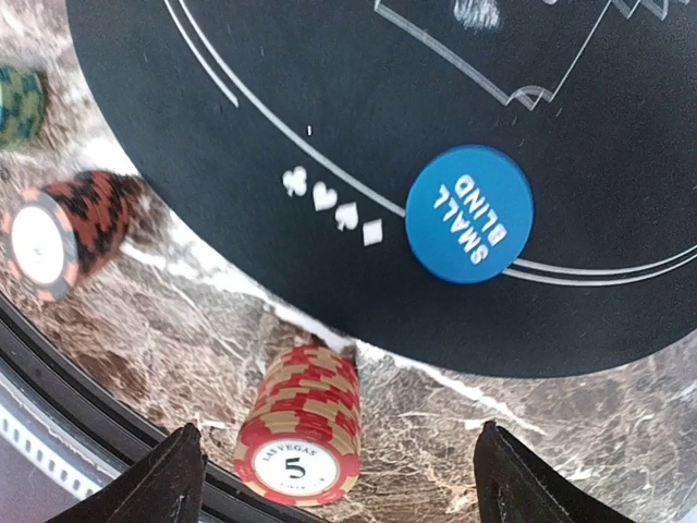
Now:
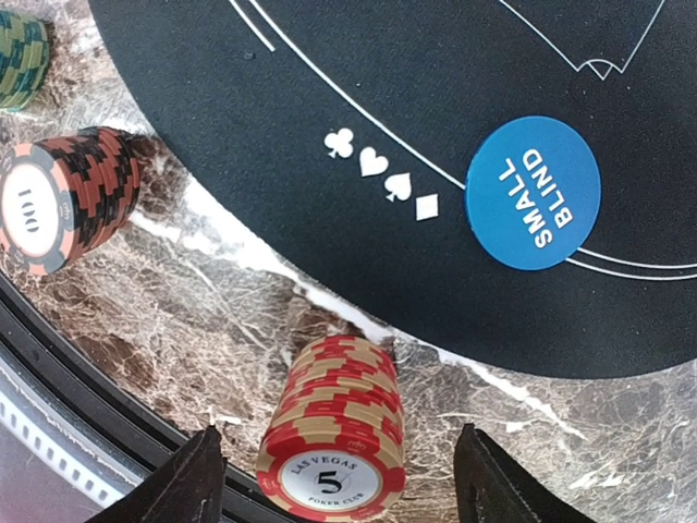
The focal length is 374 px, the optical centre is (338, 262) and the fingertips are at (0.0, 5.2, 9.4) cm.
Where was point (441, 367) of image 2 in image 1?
[397, 371]
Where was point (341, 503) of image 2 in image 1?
[307, 488]
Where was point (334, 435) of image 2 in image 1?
[294, 425]
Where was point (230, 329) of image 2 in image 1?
[211, 343]
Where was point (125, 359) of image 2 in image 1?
[121, 372]
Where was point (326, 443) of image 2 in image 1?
[288, 432]
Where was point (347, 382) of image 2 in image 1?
[308, 384]
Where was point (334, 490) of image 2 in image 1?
[300, 476]
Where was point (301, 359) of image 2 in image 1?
[272, 367]
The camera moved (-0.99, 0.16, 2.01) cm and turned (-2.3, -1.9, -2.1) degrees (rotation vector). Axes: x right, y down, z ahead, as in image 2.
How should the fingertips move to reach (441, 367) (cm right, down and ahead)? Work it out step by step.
Match in image 1: (397, 371)
Lens distortion: small
Corrected for the turn = (397, 371) rotated by (2.3, 1.9, 2.1) degrees = (405, 358)
Parallax in x = 405 − 441 = -36 px
Pixels from centre = 405 − 338 = 67 px
Depth = (focal length × move right − pixels from centre × move ahead) / parallax = (374 × (-0.99) − 67 × 2.01) / (-36) = (-370.26 − 134.67) / (-36) = -504.93 / (-36) = 14.0 cm
Right of the camera ≈ 4.1 cm
Down from the camera ≈ 4.2 cm
From the fingertips = (right, down, depth) − fingertips = (4.1, 4.2, 14.0) − (0.0, 5.2, 9.4) = (4.1, -1.0, 4.6) cm
Is that point where the fingertips would close? no
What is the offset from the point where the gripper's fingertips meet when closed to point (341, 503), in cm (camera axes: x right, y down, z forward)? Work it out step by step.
Match in image 1: (307, 488)
Lens distortion: significant, but it mostly cancels in the depth
Corrected for the turn = (307, 488) rotated by (2.3, 1.9, 2.1) degrees = (312, 466)
Parallax in y = 466 − 503 = -37 px
Pixels from centre = 466 − 262 = 204 px
Depth = (focal length × move down − pixels from centre × move ahead) / parallax = (374 × 0.16 − 204 × 2.01) / (-37) = (59.84 − 410.04) / (-37) = -350.2 / (-37) = 9.5 cm
Right of the camera ≈ 0.1 cm
Down from the camera ≈ 7.1 cm
From the fingertips = (right, down, depth) − fingertips = (0.1, 7.1, 9.5) − (0.0, 5.2, 9.4) = (0.1, 1.9, 0.1) cm
Is that point where the fingertips would close? maybe
